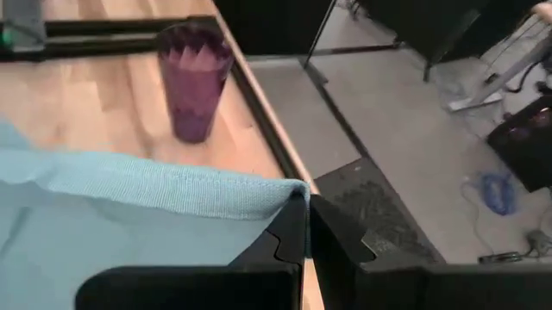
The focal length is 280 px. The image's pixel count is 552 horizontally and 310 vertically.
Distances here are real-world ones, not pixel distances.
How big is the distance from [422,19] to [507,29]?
39.98 inches

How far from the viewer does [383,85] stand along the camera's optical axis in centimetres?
209.6

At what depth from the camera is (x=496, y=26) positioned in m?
2.451

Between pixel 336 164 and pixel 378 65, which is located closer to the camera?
pixel 336 164

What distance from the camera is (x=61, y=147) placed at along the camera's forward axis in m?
0.382

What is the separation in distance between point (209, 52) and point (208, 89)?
1.95 inches

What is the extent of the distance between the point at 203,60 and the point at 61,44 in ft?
0.958

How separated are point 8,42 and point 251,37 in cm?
131.6

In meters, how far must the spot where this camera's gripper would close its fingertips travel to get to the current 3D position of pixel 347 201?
0.644

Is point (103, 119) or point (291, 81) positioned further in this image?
point (291, 81)

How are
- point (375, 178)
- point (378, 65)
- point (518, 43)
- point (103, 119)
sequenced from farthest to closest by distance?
1. point (518, 43)
2. point (378, 65)
3. point (375, 178)
4. point (103, 119)

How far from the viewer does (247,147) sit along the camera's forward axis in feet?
1.533

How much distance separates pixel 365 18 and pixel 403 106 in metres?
1.077

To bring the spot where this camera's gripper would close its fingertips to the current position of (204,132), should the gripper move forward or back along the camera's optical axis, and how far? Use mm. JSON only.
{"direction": "forward", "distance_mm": 319}

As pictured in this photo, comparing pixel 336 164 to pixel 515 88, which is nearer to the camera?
pixel 336 164

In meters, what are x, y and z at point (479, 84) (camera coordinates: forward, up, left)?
(2.501, 0.654, -1.816)

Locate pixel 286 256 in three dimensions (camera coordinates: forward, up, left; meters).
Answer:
(0.061, -0.021, -0.002)

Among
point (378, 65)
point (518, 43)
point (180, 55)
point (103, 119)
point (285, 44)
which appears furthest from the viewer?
point (518, 43)

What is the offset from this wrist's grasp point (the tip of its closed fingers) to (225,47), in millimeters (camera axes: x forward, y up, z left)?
(238, 155, 76)

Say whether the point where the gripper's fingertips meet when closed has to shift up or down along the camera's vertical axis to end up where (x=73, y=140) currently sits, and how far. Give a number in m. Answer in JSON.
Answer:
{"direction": "up", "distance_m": 0.042}

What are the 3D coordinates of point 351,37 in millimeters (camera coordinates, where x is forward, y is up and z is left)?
(2325, 1000, -609)

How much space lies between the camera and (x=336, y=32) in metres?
2.308

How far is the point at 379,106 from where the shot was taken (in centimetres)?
194.6

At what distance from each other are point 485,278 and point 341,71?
7.017ft

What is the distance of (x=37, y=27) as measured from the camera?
44.9 cm

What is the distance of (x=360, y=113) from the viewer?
6.060ft

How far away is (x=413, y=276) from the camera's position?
0.125 ft
